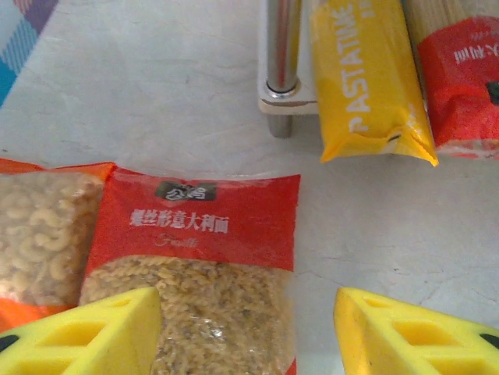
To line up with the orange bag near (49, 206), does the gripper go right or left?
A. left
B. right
A. left
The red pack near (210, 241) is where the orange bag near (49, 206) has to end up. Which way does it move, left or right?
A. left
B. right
B. right
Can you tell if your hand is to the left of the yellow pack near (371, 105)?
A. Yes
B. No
A. Yes
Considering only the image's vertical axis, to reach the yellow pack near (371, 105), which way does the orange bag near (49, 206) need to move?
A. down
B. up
B. up
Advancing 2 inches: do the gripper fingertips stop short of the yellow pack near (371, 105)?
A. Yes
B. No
A. Yes
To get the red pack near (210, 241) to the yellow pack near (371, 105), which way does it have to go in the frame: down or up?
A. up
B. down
A. up
